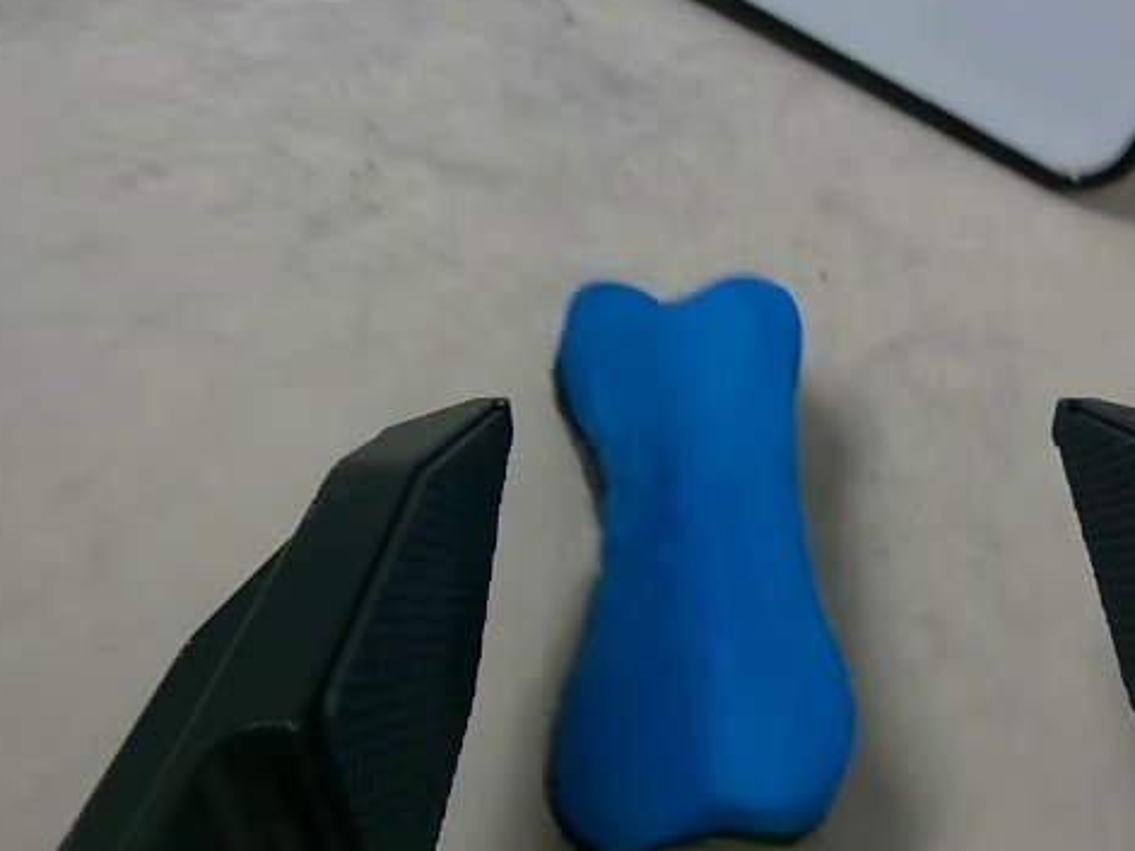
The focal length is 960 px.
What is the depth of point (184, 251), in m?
0.149
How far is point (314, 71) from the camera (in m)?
0.182
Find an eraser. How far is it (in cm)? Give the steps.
Location: (700, 560)
Endpoints: (701, 288), (701, 837)
Apparent size = 837 - 288 = 549 px
Real size ≈ 7.1 cm
Depth = focal length * real size / apparent size = 960 * 7.1 / 549 = 12.4 cm
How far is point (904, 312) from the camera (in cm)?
17.7
